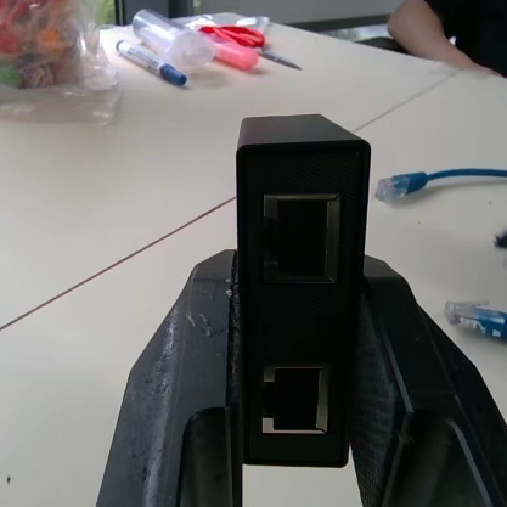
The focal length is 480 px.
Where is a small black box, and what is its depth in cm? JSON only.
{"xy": [303, 168], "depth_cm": 7.2}
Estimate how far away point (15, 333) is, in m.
0.201
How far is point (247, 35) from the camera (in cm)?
58.0
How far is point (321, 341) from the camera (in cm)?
7.7
